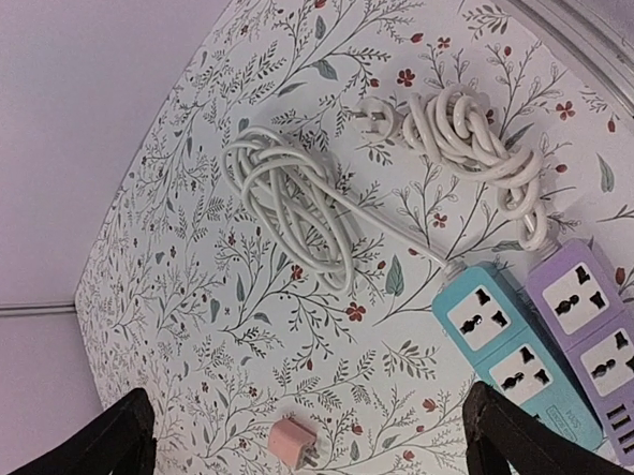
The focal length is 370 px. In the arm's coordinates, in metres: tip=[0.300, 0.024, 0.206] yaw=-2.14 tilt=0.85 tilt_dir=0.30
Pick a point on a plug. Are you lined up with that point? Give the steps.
Plug: at (374, 120)
Spot straight below the gripper: (473, 313)
Gap right in the picture ≈ -0.058 m
Gap up in the picture ≈ 0.136 m
Picture right, in the arm's axes = (cos(yaw), sin(yaw)) = (cos(-2.14), sin(-2.14)) = (-0.539, -0.842)
Picture up, in the arm's axes = (-sin(yaw), cos(yaw)) = (0.842, -0.539)
Move = gap right * picture right + gap up * picture up = -0.058 * (-0.539, -0.842) + 0.136 * (0.842, -0.539) = (0.146, -0.024) m
Goal = tip + move = (0.300, 0.024) + (0.146, -0.024) = (0.446, 0.000) m
Length of the move = sqrt(0.146^2 + (-0.024)^2) = 0.148 m
Lined up (within 0.02 m)? 0.148 >= 0.02, so no
